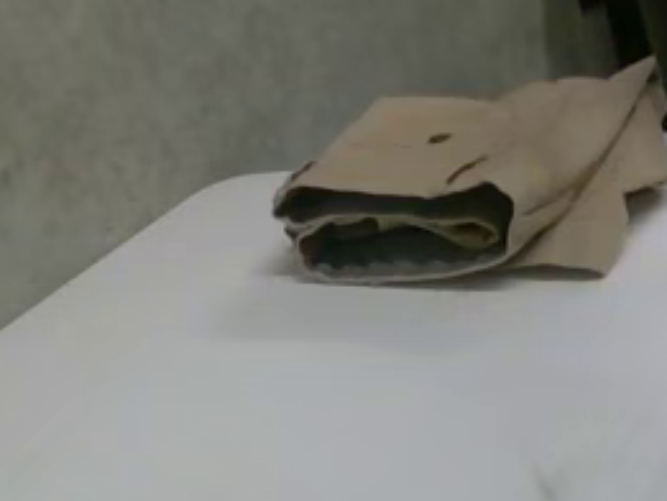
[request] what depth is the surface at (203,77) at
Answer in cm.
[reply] About 100.7 cm.
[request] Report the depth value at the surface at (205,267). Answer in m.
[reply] Maybe 0.775 m.
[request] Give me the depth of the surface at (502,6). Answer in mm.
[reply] Looks like 1586 mm.
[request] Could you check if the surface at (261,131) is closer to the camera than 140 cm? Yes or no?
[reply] Yes.
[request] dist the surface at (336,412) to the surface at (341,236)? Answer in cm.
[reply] Somewhere around 18.1 cm.
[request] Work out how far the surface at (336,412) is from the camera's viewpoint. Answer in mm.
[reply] Approximately 524 mm.
